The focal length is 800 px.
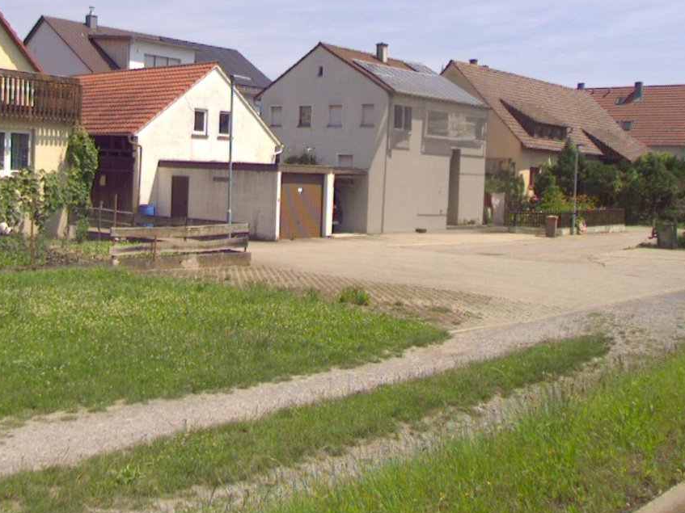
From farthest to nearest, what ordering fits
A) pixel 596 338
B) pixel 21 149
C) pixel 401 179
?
pixel 401 179 > pixel 21 149 > pixel 596 338

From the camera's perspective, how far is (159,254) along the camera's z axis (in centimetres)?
1640

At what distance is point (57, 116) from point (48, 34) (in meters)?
25.4

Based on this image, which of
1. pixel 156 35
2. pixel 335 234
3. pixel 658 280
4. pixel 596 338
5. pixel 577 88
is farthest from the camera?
pixel 577 88

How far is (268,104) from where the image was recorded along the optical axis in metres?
47.2

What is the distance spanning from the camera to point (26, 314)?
29.9ft

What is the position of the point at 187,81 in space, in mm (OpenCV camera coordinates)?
(-6087, -6658, 31062)

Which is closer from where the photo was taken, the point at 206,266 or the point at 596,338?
the point at 596,338

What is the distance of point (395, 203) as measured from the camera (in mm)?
44105

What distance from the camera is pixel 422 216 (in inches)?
1638

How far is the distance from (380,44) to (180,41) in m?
13.6

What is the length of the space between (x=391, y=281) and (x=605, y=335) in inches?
216

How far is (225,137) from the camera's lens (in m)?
33.0

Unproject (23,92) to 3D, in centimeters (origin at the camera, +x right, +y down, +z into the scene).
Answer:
(-863, -428, 2058)

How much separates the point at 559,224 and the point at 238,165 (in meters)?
17.0

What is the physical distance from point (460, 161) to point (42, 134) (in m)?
32.0

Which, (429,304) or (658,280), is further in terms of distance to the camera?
(658,280)

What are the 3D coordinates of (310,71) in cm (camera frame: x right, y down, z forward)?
(-179, -1003, 4533)

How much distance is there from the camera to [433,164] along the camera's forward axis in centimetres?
4688

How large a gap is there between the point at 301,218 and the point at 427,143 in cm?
1972

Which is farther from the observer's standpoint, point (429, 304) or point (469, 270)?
point (469, 270)

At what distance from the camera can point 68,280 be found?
1244cm

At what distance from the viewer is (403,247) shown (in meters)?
26.2
